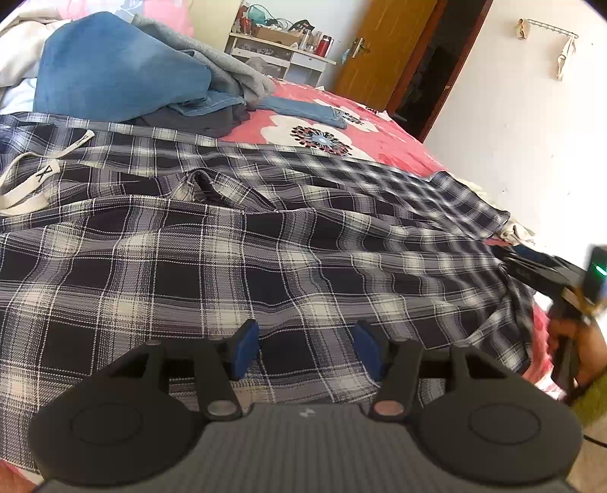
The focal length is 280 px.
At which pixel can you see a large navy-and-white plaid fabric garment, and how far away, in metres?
(235, 243), 0.204 metres

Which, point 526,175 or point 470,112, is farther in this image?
point 470,112

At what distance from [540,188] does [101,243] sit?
1.67 m

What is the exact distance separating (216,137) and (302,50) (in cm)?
191.2

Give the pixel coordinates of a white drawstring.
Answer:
(34, 178)

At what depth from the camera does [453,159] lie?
1.64 meters

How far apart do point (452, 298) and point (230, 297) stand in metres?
0.21

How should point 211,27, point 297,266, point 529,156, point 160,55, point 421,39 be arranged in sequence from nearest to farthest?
point 297,266
point 160,55
point 529,156
point 211,27
point 421,39

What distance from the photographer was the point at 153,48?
0.25 meters

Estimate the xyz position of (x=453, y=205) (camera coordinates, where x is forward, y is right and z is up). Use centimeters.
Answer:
(53.1, 31.0, 11.5)

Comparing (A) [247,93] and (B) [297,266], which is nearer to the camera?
(B) [297,266]

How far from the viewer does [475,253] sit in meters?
0.37

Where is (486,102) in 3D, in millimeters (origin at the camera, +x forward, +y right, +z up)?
(1345, 1176, 1023)

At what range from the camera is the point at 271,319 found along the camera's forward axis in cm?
17.9

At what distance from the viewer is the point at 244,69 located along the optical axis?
1.400 ft

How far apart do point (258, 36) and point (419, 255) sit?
216.2 centimetres

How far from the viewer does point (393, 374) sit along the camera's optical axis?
0.248ft

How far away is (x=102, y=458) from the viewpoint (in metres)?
0.04

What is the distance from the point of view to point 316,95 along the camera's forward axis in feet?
3.19

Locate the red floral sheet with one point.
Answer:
(383,140)
